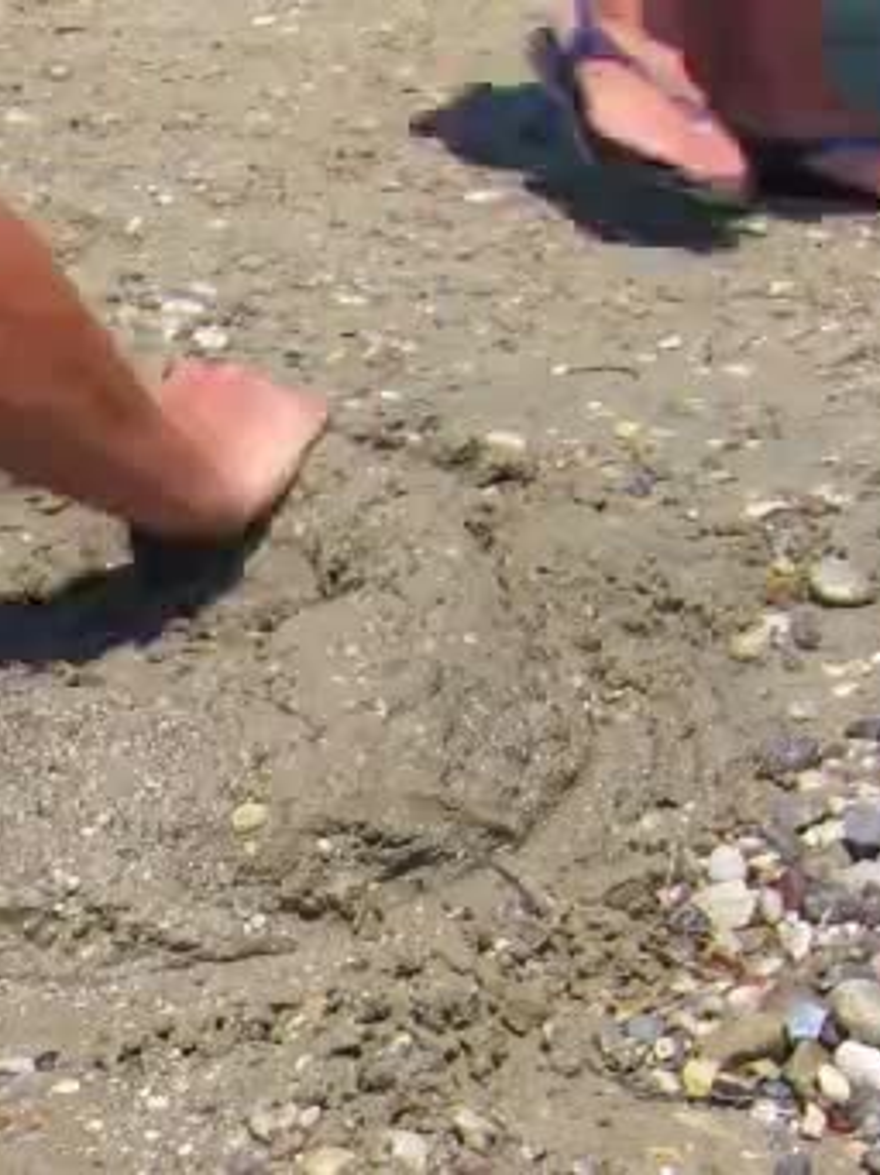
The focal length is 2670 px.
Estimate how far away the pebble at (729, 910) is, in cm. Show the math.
Opposite edges: (694, 902), (757, 902)
Physical size ~ 5.2 cm
Apparent size = 757 - 694 = 63 px
Distance = focal length * physical size / apparent size = 2670 * 5.2 / 63 = 220.4 cm
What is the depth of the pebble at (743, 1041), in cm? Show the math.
Opposite edges: (698, 1048), (784, 1028)
Physical size ~ 6.7 cm
Apparent size = sqrt((784 - 698)**2 + (1048 - 1028)**2) = 88 px
Distance = focal length * physical size / apparent size = 2670 * 6.7 / 88 = 203.3 cm
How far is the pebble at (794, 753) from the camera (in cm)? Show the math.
Opposite edges: (757, 762), (821, 746)
Physical size ~ 5.8 cm
Apparent size = sqrt((821 - 757)**2 + (762 - 746)**2) = 66 px
Distance = focal length * physical size / apparent size = 2670 * 5.8 / 66 = 234.6 cm
